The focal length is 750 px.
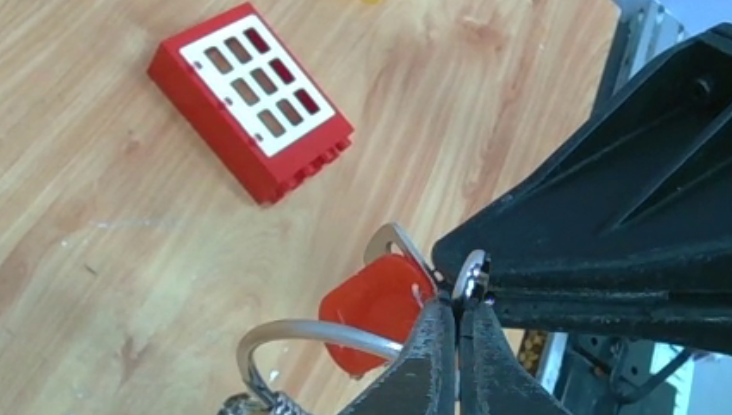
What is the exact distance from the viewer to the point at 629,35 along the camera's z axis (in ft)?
2.32

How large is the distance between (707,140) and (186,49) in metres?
0.32

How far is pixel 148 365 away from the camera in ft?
1.22

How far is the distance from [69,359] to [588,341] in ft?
1.06

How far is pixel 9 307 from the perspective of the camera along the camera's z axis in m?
0.35

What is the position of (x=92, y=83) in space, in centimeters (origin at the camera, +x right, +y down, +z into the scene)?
(-14.2, -6.5, 41.4)

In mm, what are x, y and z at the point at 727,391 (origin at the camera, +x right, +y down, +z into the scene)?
(287, 147, 556)

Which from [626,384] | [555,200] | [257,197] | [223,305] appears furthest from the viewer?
[626,384]

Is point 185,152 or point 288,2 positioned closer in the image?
point 185,152

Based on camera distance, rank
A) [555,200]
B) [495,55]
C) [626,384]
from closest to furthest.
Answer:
[555,200] < [626,384] < [495,55]

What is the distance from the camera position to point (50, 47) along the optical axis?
0.41 metres

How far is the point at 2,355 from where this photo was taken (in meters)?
0.34

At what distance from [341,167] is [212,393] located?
159mm

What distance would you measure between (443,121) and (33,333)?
0.951 feet

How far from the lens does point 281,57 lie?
437 millimetres

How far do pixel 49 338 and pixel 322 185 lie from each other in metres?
0.17

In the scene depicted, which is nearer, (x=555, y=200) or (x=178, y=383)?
(x=555, y=200)

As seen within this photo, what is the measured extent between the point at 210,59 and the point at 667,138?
11.86 inches

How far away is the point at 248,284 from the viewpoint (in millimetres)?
409

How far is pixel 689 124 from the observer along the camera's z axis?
160 mm

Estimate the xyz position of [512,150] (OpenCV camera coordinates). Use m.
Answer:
(0.110, -0.042, 0.547)

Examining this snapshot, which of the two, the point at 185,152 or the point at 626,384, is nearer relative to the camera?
the point at 185,152

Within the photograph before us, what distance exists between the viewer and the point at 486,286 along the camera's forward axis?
0.15 meters
